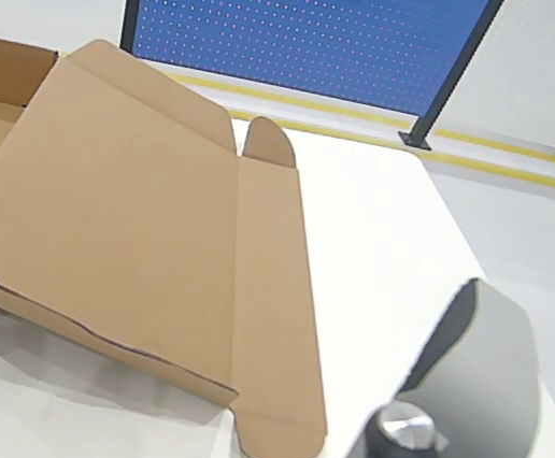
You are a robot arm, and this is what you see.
Estimate the camera's range to pixel 302,243. (Unit: cm) Return JSON. -> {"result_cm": 48}
Depth order question: does pixel 301,218 come after pixel 499,134 going away from the camera? Return JSON. -> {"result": false}
What's the as-the-crow-flies distance from pixel 301,218 to pixel 449,269 in cm? Return JSON. -> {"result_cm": 14}
